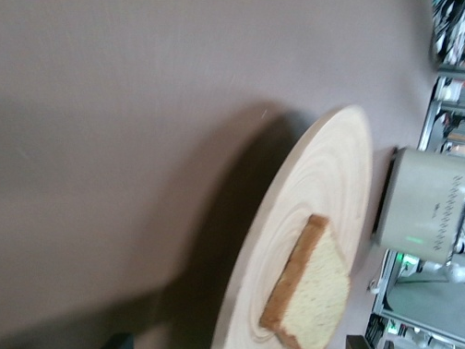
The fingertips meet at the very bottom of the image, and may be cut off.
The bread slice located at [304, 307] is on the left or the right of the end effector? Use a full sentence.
In the photo, the bread slice located at [304, 307] is found to the right of the gripper.
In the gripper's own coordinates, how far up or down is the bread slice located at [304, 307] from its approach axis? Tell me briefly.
The gripper should go 2.7 cm down.
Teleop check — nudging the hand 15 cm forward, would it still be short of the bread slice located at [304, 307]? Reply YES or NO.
NO
